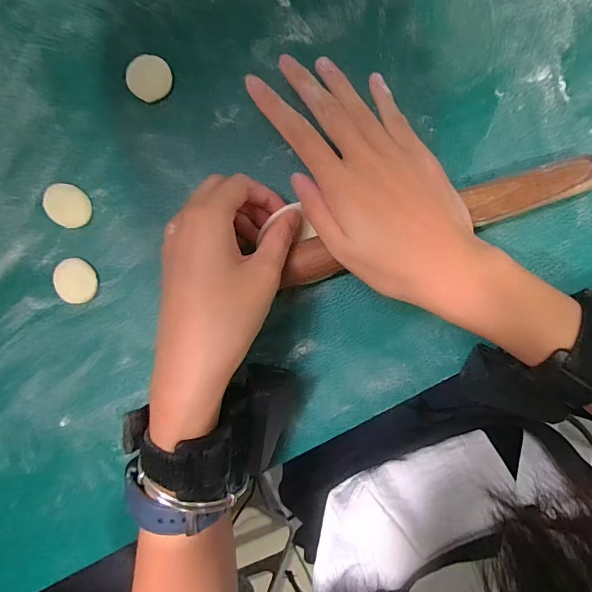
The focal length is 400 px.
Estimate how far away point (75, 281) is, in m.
0.276
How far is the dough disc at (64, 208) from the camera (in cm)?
27.2
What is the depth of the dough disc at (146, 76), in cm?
26.2
